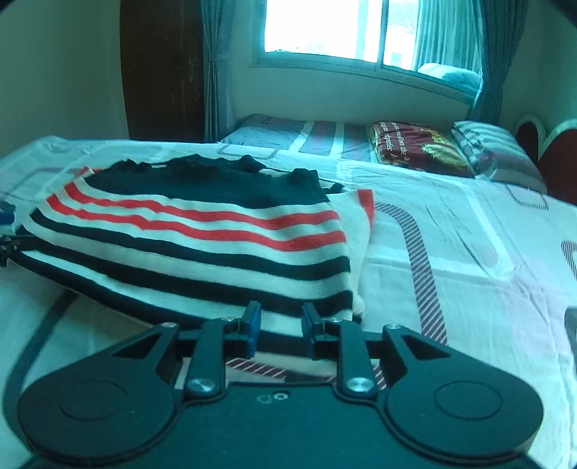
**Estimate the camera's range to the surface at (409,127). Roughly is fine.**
roughly 128 centimeters

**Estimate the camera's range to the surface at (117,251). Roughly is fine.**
roughly 22 centimeters

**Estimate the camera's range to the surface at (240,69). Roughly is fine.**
roughly 153 centimeters

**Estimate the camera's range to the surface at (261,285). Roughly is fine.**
roughly 21 centimeters

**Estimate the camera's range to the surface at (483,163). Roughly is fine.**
roughly 102 centimeters

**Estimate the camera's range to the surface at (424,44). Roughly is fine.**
roughly 189 centimeters

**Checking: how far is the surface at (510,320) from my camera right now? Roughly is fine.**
roughly 20 centimeters

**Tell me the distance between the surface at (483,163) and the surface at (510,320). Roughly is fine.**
roughly 121 centimeters

